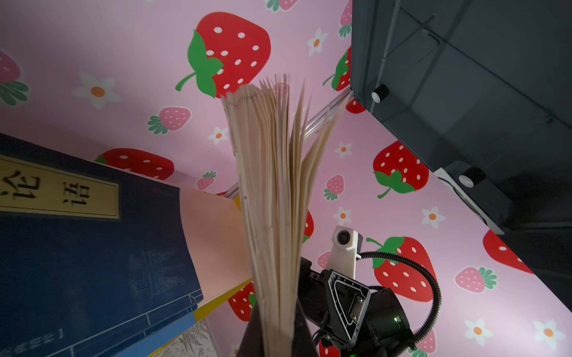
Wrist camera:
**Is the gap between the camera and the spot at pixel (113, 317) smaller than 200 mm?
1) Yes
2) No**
1

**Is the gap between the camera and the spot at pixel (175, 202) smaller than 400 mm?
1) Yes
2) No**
1

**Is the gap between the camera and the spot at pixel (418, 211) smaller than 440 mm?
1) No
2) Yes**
1

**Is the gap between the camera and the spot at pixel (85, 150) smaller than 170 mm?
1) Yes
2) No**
2

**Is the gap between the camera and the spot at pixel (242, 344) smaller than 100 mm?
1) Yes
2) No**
1

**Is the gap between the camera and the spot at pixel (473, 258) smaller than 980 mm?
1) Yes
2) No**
1

